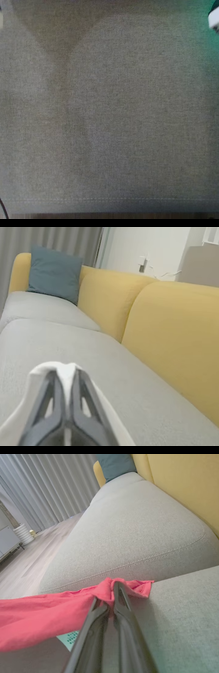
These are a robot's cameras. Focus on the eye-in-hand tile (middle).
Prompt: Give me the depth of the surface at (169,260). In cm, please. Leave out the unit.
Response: 194.4

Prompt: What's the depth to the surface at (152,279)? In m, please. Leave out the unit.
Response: 1.607

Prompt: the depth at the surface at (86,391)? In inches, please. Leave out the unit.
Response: 3.6

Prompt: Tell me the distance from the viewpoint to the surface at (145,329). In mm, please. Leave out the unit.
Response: 1342

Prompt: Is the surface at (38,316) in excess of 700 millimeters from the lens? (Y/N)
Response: Y

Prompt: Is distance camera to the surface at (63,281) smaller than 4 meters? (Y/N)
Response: Y

